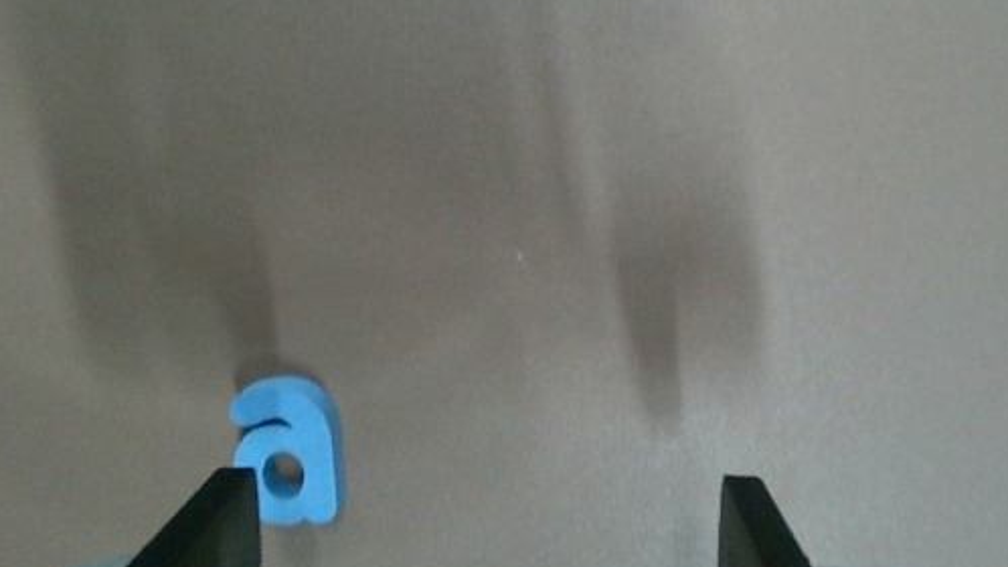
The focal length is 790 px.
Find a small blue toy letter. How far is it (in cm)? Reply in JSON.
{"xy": [288, 420], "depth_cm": 18.0}
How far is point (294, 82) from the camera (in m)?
0.18
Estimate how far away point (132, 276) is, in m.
0.18
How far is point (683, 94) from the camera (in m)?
0.17
